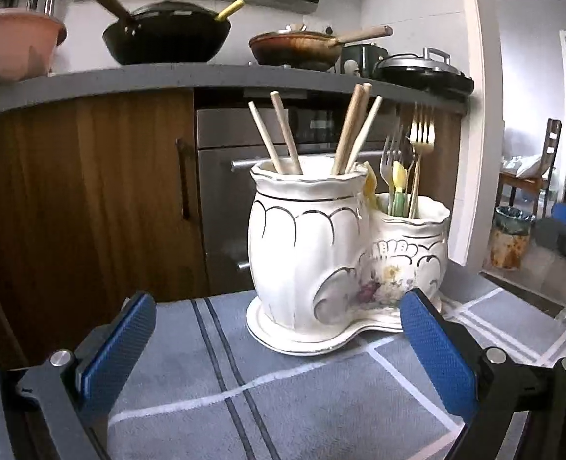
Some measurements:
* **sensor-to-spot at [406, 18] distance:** 105.3cm
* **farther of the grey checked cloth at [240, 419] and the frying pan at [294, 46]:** the frying pan
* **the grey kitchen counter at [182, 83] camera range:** 45.2cm
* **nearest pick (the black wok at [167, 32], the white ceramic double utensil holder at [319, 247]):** the white ceramic double utensil holder
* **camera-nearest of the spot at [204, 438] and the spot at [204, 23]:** the spot at [204, 438]
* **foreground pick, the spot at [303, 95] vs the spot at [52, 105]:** the spot at [52, 105]
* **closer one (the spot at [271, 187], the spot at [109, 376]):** the spot at [109, 376]
